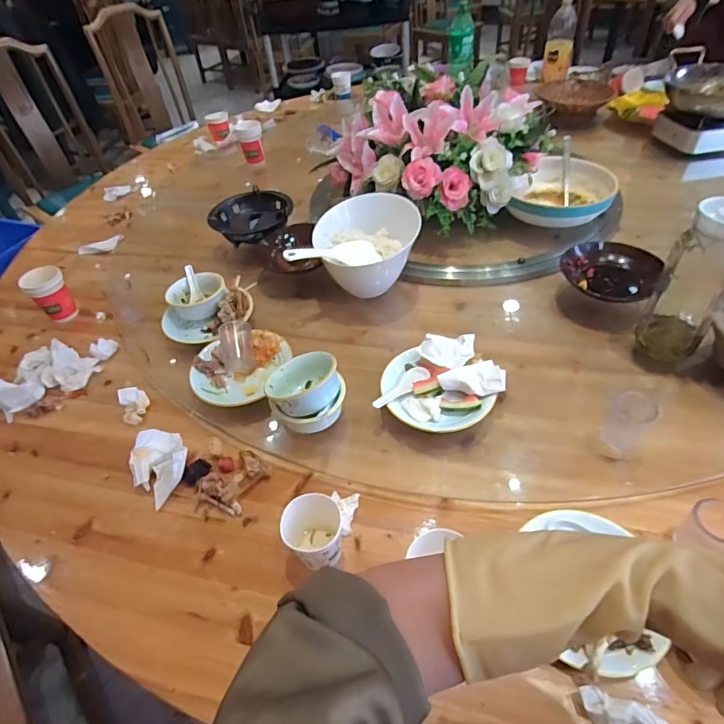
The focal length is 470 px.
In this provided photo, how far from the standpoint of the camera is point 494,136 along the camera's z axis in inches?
37.84

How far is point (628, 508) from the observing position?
1.956 ft

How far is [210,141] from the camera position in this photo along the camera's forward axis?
1638mm

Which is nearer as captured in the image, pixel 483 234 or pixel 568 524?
pixel 568 524

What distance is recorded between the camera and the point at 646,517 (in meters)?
0.588

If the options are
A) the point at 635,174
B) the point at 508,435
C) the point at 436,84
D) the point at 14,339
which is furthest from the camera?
the point at 635,174

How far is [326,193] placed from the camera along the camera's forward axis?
123.4 centimetres

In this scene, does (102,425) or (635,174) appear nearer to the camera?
(102,425)

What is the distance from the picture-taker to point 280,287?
3.323 ft

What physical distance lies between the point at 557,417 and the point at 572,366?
0.131 m

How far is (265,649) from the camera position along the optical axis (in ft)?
0.821

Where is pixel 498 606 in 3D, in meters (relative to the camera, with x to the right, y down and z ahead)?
(0.075, 0.135, 0.256)

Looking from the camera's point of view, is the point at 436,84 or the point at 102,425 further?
the point at 436,84

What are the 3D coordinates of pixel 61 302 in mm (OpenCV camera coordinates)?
(-629, -123, 973)

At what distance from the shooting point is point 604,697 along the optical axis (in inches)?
17.86

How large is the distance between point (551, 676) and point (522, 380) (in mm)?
413

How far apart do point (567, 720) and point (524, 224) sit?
35.81 inches

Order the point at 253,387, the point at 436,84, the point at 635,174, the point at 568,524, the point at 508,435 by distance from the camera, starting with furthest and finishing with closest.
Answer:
the point at 635,174, the point at 436,84, the point at 253,387, the point at 508,435, the point at 568,524

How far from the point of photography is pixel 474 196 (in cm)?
100.1

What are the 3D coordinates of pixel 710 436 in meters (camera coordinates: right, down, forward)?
(0.500, 0.107, 0.666)

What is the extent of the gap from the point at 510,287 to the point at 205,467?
67.1cm

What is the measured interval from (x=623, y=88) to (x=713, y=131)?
20.16 inches

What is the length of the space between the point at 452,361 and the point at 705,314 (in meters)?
0.375
